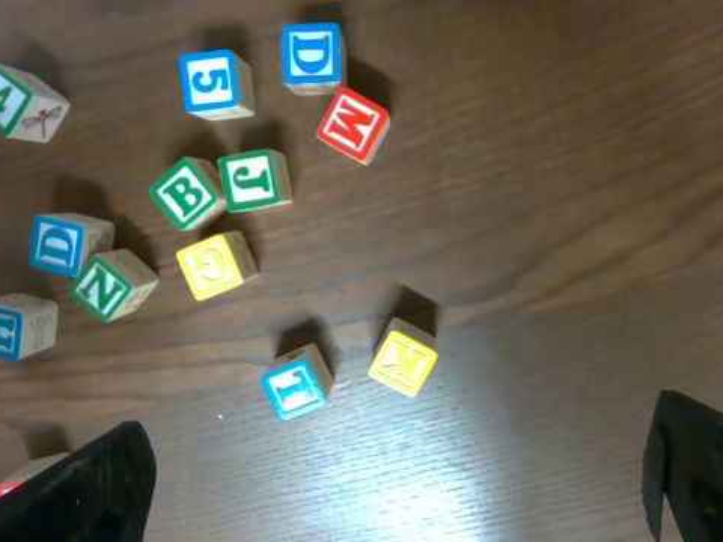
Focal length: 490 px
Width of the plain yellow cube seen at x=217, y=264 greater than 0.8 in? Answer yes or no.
yes
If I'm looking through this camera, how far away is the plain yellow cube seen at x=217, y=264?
11 in
